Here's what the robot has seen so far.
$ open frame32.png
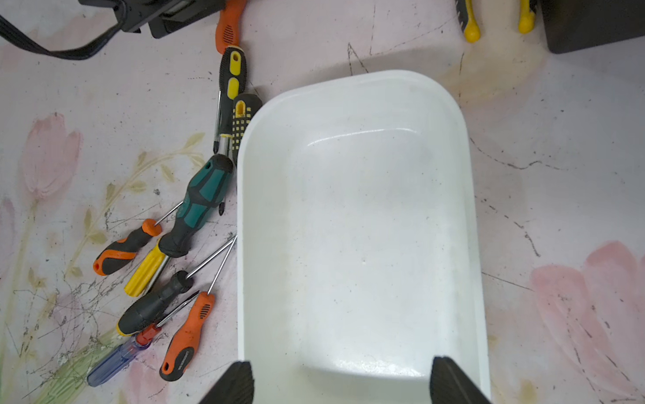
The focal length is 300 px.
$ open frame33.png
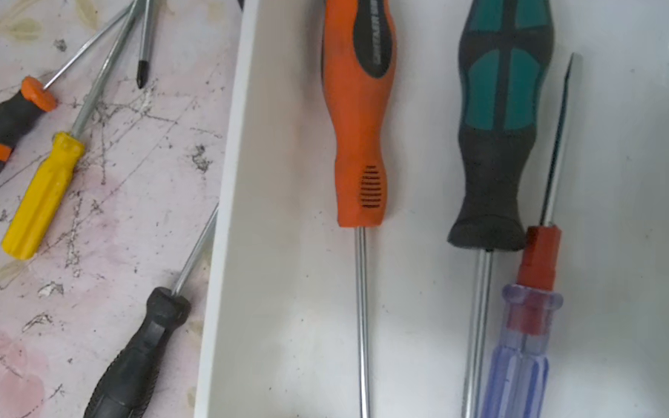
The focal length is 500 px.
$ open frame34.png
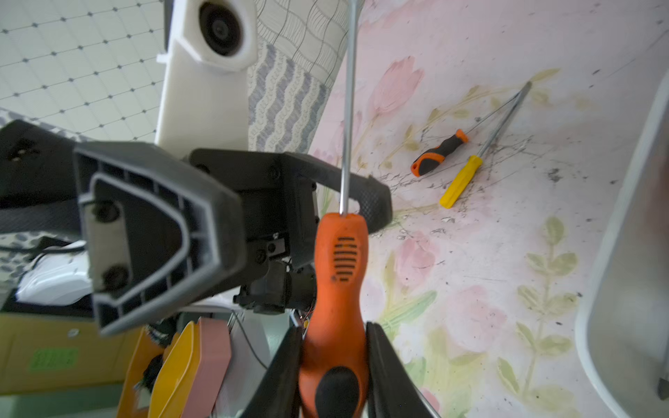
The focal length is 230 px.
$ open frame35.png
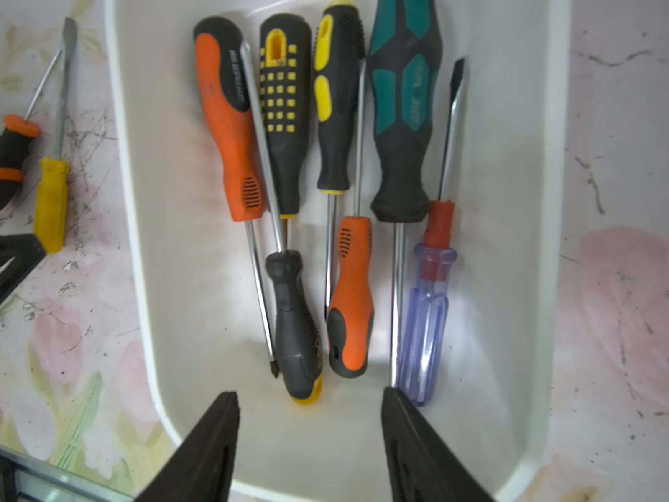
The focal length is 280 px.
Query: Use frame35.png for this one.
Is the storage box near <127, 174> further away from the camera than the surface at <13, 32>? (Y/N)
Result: N
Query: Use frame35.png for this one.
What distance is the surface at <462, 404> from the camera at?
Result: 143 mm
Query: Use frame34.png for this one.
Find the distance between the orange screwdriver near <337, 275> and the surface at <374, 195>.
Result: 38 mm
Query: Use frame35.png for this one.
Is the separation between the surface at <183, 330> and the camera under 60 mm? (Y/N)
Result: N
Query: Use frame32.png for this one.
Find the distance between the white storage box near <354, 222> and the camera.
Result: 262 mm
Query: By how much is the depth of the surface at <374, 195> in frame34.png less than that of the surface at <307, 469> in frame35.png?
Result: 35 mm
